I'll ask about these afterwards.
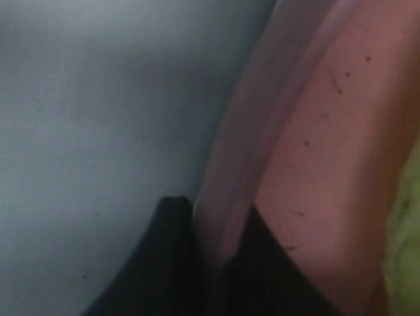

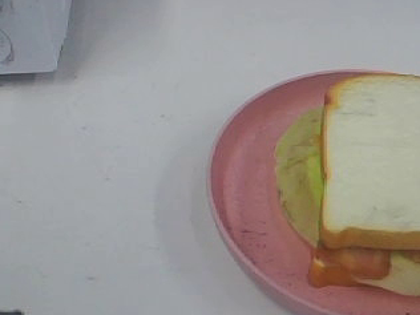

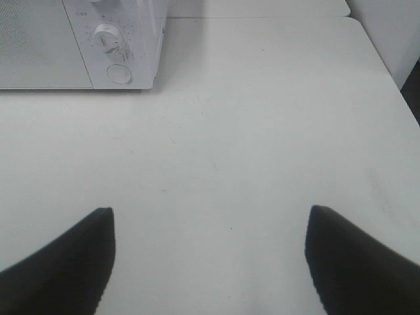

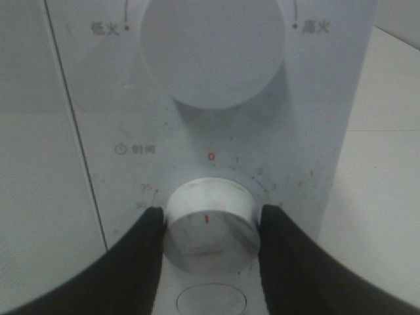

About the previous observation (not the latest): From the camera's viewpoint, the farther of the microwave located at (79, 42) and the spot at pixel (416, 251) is the microwave located at (79, 42).
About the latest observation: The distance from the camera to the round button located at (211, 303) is 0.17m.
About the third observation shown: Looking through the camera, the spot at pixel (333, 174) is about 0.43m away.
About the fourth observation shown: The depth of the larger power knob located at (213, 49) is 0.08m.
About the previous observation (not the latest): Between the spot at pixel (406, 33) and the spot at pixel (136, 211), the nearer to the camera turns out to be the spot at pixel (136, 211).
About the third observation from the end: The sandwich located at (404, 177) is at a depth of 0.39m.
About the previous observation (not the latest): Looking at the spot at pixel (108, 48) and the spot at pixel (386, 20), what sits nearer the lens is the spot at pixel (108, 48).
